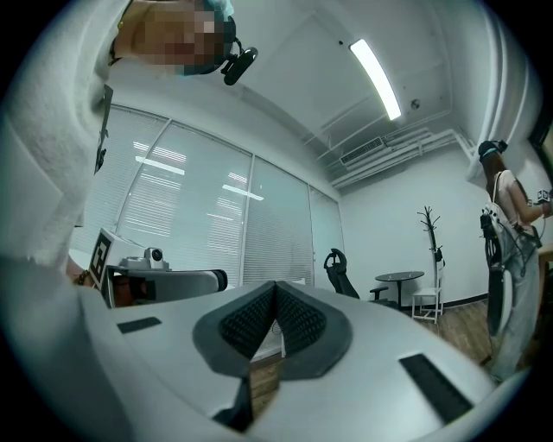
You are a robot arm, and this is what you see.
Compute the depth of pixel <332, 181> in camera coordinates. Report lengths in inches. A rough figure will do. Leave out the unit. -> 112
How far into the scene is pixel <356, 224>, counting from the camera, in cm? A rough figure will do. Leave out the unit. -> 255
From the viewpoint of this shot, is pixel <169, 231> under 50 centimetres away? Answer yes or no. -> no
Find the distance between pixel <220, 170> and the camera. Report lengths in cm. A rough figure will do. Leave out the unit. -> 130
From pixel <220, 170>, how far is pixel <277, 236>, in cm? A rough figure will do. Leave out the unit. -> 97
